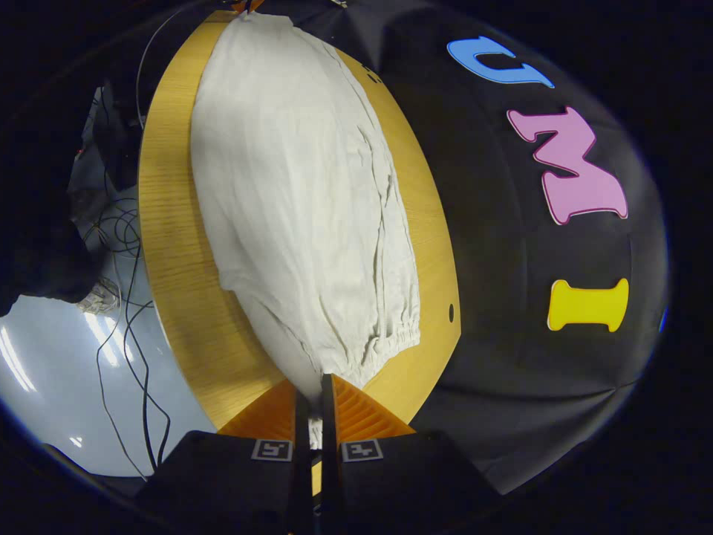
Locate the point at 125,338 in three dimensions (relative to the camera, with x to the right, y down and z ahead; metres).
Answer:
(-0.860, 0.310, 0.540)

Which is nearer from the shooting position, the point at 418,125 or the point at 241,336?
the point at 241,336

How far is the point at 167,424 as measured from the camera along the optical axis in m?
0.556

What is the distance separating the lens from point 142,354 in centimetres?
58.5

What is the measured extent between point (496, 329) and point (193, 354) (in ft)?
2.661

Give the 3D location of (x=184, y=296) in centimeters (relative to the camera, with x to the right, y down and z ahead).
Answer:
(-9.8, 1.9, 11.0)

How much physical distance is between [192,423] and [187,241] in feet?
3.762

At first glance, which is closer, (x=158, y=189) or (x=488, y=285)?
(x=158, y=189)

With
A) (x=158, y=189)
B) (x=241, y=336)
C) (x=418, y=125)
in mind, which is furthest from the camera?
(x=418, y=125)

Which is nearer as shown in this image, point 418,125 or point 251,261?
point 251,261

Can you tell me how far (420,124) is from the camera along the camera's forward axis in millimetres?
642

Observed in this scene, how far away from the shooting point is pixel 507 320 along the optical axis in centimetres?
63.6

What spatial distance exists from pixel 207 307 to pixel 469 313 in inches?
30.85

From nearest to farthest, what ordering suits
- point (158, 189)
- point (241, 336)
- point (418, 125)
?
1. point (158, 189)
2. point (241, 336)
3. point (418, 125)

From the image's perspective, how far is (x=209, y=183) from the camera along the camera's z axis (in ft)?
0.360

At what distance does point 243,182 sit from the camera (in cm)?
11.9

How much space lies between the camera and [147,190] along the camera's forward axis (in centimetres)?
9.1

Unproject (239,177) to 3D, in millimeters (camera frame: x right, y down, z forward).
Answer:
(-66, -61, 118)

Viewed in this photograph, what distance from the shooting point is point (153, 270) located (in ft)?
0.312

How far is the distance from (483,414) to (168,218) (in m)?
0.853

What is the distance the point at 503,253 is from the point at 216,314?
0.725m

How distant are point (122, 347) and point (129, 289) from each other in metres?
0.271

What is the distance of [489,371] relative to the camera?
621mm
